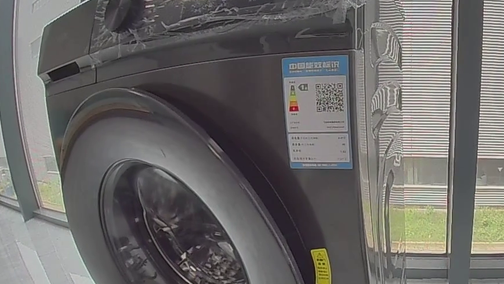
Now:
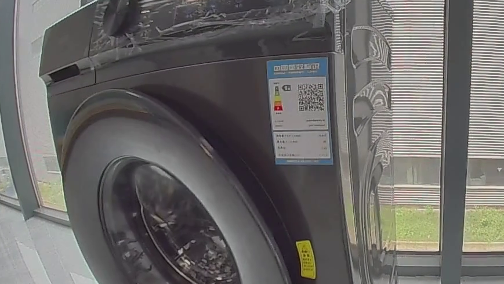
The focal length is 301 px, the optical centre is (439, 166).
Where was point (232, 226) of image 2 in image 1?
[241, 232]
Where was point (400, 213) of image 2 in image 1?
[405, 214]
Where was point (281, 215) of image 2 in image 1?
[295, 222]
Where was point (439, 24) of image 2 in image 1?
[444, 24]
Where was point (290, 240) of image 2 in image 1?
[305, 247]
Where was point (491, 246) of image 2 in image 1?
[493, 247]
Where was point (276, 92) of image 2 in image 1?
[292, 92]
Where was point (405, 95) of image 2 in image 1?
[411, 95]
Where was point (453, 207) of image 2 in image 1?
[462, 208]
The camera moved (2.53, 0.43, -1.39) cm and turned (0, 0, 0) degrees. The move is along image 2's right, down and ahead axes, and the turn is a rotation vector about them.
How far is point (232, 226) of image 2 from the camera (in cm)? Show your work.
In image 1: (241, 232)
Lens distortion: too large to triangulate
Estimated depth ≈ 29.7 cm
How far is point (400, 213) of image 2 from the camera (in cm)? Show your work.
In image 1: (405, 214)
Lens distortion: small
With the camera's turn undone = (405, 214) rotated by (0, 0, 0) degrees = (405, 214)
Shift in x = 405 - 400 = 5 px, too small to triangulate
Estimated depth ≈ 105.6 cm
